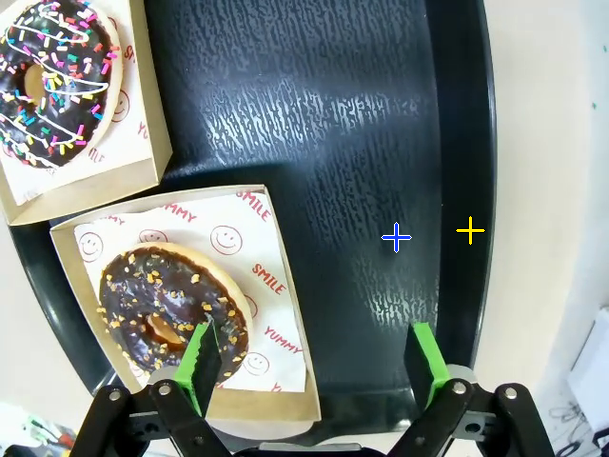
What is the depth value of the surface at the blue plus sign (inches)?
about 6.8 inches

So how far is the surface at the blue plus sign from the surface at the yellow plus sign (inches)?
about 1.5 inches

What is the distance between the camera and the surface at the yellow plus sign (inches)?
about 6.0 inches

